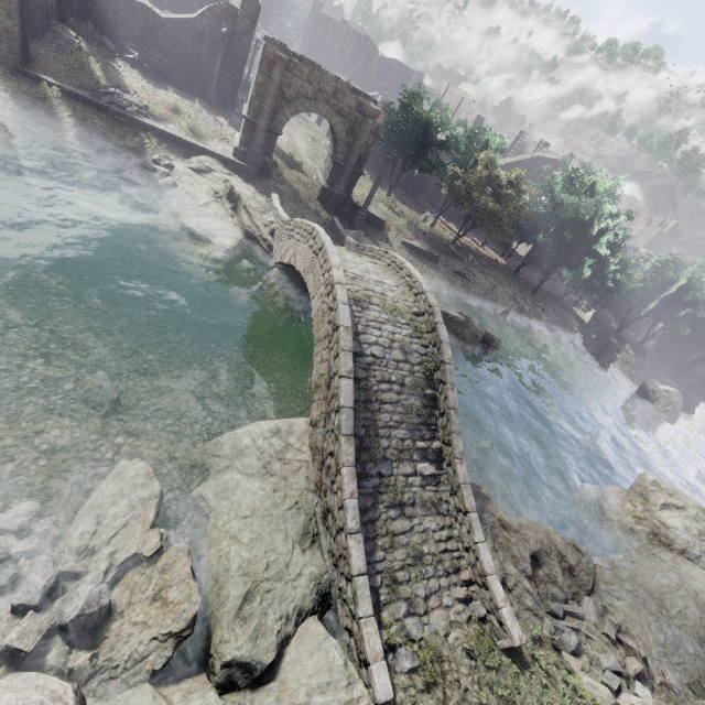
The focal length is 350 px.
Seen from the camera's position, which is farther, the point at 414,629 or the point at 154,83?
the point at 154,83

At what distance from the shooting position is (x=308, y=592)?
7230 millimetres

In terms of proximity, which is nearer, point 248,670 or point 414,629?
point 248,670

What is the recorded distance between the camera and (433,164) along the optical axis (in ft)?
101

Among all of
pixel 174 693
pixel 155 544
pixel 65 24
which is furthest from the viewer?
pixel 65 24

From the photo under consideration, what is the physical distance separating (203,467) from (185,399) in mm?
2433

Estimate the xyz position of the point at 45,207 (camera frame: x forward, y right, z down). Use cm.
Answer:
(1374, -1196, -565)

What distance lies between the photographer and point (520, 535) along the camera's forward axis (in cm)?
1079

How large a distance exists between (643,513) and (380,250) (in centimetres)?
1713

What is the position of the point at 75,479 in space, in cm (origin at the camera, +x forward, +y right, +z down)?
(762, -599, 275)

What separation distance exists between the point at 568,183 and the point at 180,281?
38002 mm

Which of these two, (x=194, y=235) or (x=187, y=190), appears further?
(x=187, y=190)

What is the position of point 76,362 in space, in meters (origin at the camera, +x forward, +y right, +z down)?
(9.90, -7.75, 0.29)

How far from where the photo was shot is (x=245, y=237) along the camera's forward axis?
16922 millimetres

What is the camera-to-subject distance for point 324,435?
9391mm

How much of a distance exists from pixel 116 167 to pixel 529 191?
2964 centimetres

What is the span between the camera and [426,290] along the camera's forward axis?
12555 millimetres

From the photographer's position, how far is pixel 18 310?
33.9 ft

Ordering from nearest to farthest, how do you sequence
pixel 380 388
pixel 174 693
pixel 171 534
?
pixel 174 693 → pixel 171 534 → pixel 380 388

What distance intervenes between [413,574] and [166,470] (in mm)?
6511

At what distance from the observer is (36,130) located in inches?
600

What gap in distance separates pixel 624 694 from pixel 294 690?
8165 millimetres

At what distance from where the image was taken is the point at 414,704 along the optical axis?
6633 millimetres
